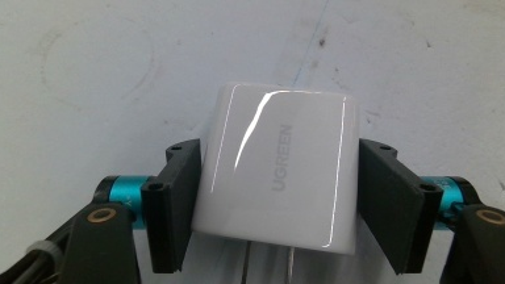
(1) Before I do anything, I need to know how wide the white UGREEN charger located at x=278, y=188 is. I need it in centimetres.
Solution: Approx. 4cm
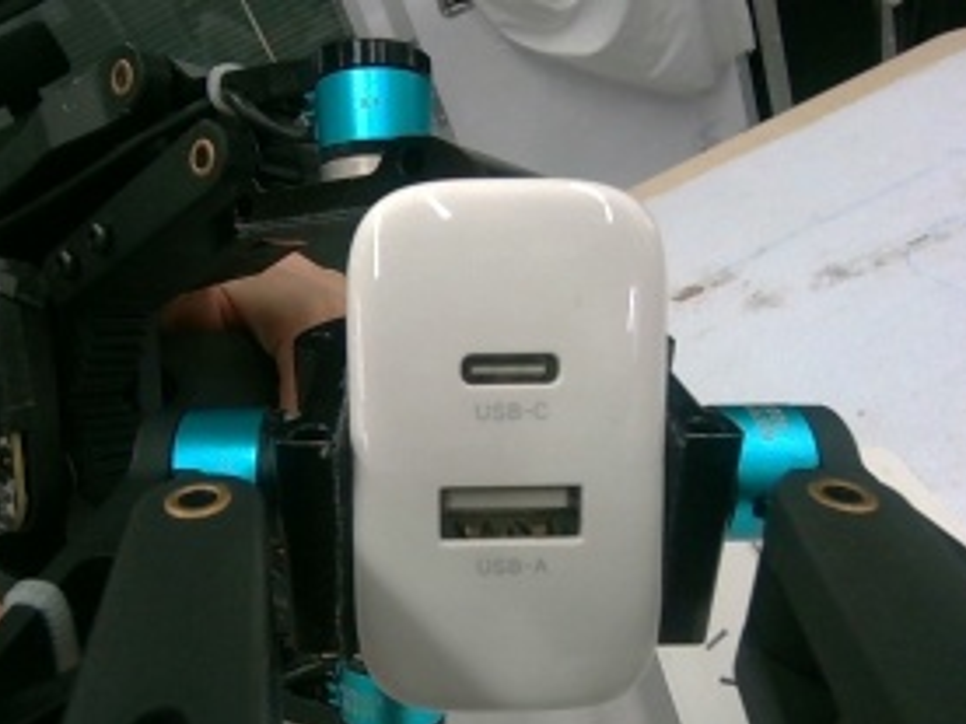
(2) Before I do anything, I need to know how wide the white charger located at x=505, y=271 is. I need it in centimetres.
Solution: Approx. 4cm
